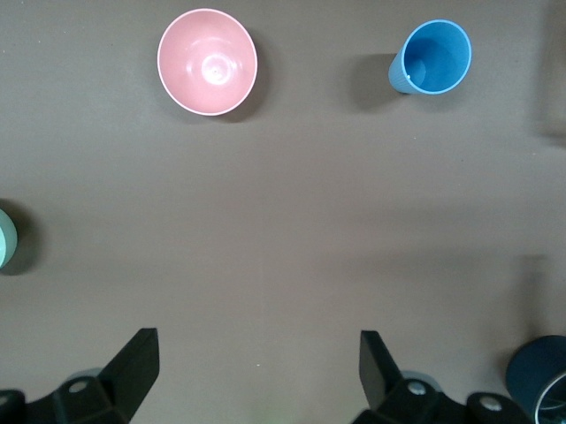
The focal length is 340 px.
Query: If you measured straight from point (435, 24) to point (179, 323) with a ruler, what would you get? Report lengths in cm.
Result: 59 centimeters
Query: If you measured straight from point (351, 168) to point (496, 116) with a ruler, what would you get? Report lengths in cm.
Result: 23 centimeters
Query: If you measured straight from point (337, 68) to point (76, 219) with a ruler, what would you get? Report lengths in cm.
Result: 48 centimeters
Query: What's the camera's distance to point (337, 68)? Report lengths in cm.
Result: 51 centimeters
